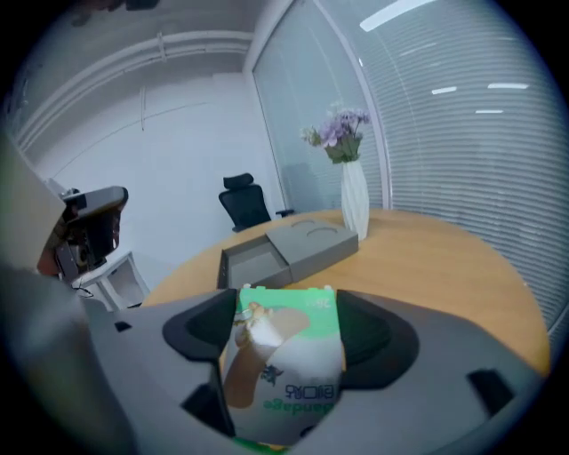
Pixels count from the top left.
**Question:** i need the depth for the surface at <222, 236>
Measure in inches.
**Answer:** 53.8 in

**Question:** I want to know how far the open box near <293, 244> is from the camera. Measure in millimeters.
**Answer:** 312 mm

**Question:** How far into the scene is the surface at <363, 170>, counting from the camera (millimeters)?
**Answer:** 589 mm

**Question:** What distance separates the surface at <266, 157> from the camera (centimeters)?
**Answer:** 134.0 cm

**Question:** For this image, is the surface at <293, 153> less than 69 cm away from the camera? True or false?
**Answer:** false

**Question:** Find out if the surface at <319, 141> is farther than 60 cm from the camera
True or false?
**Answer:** false

